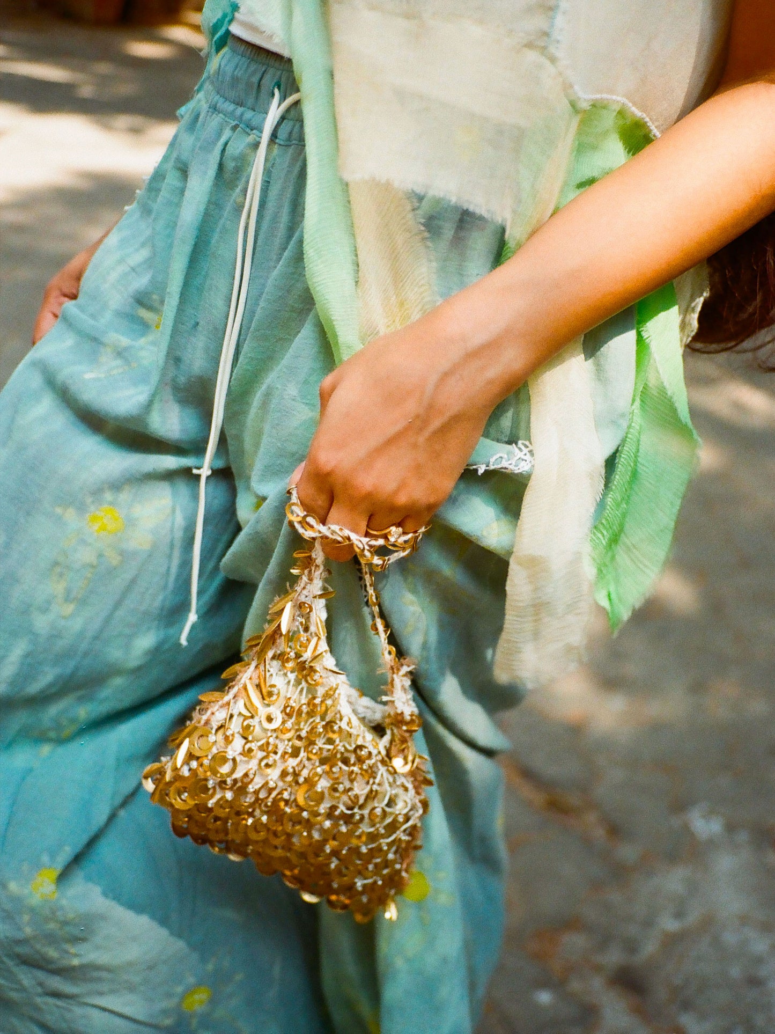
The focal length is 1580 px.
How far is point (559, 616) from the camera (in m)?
0.733
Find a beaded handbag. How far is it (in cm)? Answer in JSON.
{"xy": [307, 747], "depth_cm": 73.5}
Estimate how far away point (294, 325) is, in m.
0.751
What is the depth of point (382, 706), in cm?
76.8
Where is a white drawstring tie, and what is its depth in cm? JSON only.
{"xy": [234, 335], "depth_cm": 75.6}
